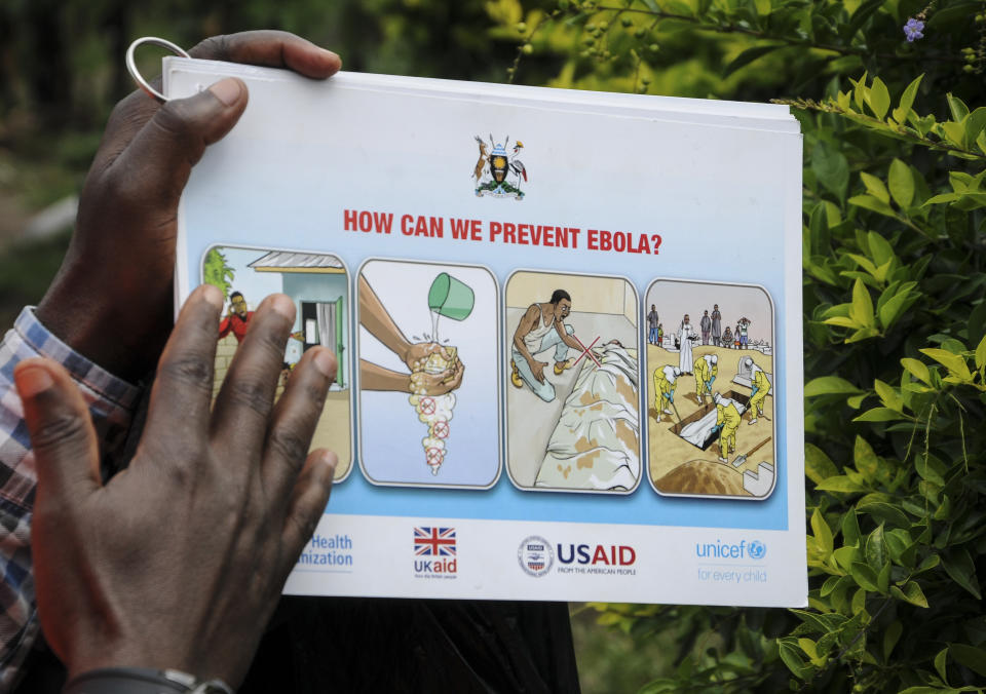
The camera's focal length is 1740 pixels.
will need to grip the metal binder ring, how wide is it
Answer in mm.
27
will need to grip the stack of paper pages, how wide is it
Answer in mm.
267
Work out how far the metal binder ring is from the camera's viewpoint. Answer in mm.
745
